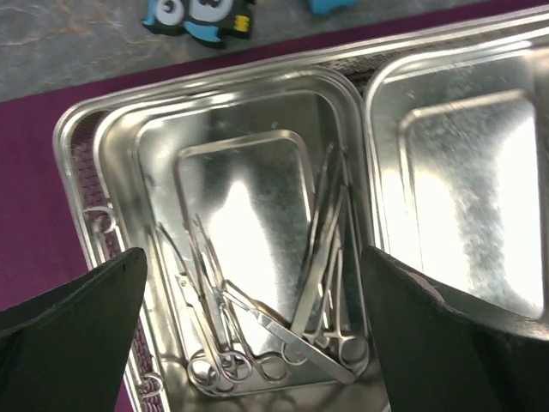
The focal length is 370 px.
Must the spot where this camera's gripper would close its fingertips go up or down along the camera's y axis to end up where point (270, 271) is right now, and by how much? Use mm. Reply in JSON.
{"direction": "down", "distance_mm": 30}

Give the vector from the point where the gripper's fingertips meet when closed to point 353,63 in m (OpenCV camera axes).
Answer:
(0.051, -0.094, 0.047)

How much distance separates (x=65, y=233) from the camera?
27.5 centimetres

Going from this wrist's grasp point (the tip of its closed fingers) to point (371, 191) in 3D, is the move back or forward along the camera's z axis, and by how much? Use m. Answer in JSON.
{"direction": "forward", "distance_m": 0.072}

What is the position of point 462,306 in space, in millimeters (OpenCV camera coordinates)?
(43, 23, 87)

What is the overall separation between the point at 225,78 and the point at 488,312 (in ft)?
0.516

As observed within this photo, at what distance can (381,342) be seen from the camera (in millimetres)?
123

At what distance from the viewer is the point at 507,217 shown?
0.885 ft

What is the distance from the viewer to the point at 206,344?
0.931 feet

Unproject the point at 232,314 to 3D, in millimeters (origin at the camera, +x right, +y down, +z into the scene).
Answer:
(-33, 84, 284)

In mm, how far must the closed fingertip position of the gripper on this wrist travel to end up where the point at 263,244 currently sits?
124

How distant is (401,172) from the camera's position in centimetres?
26.3

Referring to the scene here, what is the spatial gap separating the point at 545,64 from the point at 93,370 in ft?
1.000

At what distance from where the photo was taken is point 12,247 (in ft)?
0.909

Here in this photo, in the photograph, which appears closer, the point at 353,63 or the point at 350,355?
the point at 353,63

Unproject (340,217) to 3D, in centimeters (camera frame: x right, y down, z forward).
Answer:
(4.7, 0.8, 26.8)

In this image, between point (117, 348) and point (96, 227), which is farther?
point (96, 227)

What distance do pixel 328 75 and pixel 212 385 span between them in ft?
0.801

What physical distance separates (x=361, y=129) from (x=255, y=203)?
9.3cm

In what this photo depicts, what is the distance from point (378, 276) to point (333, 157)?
14.7 cm

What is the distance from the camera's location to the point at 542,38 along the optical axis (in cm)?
24.5

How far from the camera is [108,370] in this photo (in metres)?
0.106

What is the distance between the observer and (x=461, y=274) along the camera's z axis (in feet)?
0.908

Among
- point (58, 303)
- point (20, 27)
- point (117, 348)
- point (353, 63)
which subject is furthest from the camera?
point (20, 27)

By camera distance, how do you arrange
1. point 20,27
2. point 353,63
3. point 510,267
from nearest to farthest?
point 353,63 → point 20,27 → point 510,267

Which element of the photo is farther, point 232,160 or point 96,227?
point 232,160
